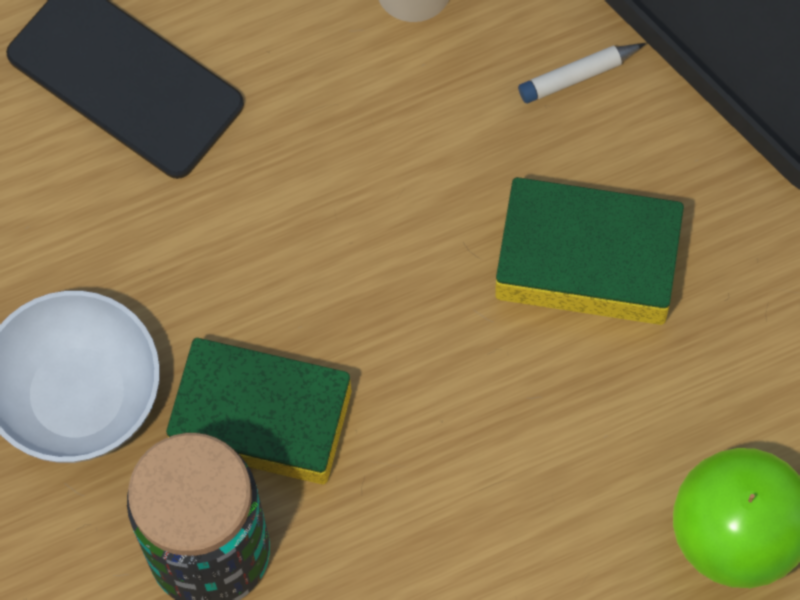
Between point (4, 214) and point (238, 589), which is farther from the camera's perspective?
point (4, 214)

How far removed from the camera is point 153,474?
57.73 inches

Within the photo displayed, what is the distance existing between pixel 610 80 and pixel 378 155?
15.9 cm

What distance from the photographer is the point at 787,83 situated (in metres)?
1.686

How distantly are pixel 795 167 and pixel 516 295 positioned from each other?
0.194 m

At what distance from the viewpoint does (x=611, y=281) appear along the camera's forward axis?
1605mm

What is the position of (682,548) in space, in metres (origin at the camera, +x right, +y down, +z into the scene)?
(0.167, 0.147, 1.545)

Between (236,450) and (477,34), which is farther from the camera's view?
(477,34)

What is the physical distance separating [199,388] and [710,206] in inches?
13.62

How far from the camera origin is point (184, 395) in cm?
159.0

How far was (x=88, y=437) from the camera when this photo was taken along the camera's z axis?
1610 millimetres

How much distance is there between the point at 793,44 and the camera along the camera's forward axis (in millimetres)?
1695

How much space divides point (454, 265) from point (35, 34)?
31.5cm

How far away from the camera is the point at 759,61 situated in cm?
169.2

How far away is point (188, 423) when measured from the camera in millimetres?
1584

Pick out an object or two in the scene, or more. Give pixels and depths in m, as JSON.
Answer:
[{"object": "jar", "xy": [198, 518], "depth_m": 1.457}, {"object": "marker", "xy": [576, 72], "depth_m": 1.680}]

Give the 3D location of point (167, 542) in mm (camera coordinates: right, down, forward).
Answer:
(-129, 135, 1453)

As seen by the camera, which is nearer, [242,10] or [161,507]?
[161,507]
